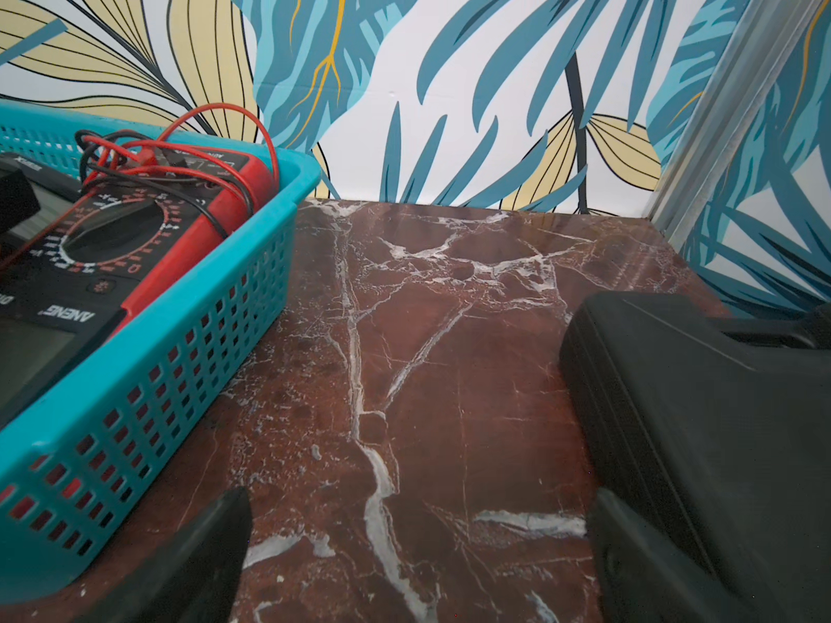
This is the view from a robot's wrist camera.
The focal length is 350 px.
the red-edged black multimeter near (101, 243) z-depth (centimetres):
17
sideways and up-down gripper shift to the red-edged black multimeter near (101, 243) (centimetres; positive means right and down):
(-15, -4)
the shut black hard case near (760, 431) depth along approach from the gripper tips (centimetres):
6
